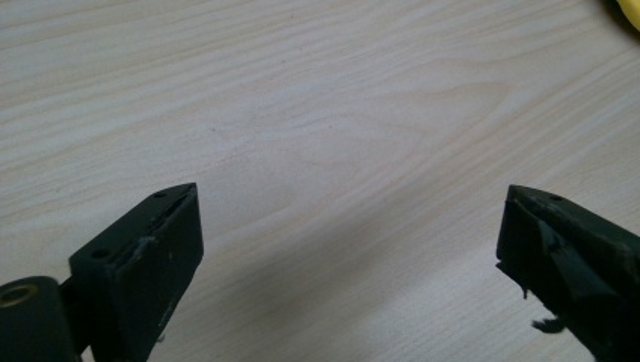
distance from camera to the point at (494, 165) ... 6.1 inches
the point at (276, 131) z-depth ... 5.8 inches
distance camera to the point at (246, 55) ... 6.1 inches
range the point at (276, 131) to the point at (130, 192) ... 2.5 inches
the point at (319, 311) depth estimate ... 5.1 inches
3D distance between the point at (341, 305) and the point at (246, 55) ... 4.7 inches
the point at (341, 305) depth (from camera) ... 5.1 inches
